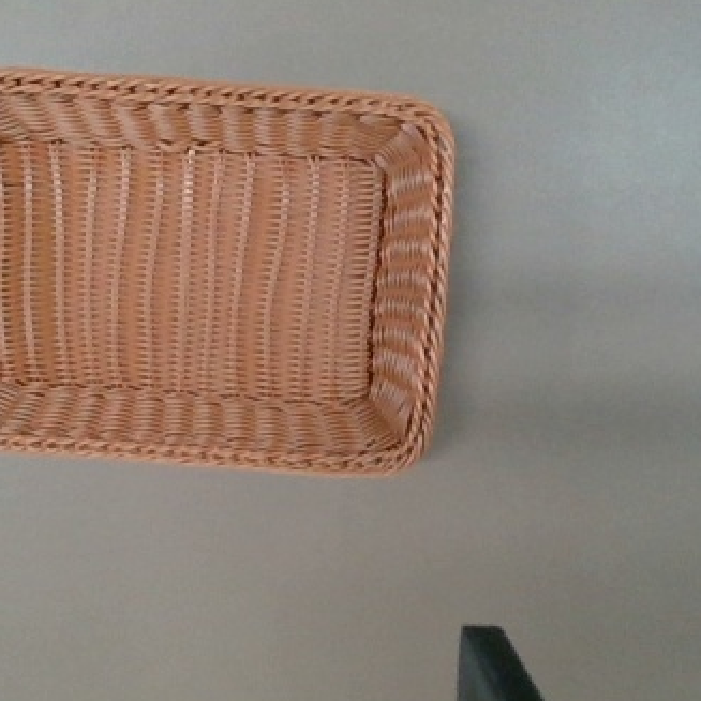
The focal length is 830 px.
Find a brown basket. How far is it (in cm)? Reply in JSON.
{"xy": [168, 271], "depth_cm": 58.8}
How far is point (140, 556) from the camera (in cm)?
62.8
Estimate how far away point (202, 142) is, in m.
0.567
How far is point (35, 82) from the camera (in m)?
0.516
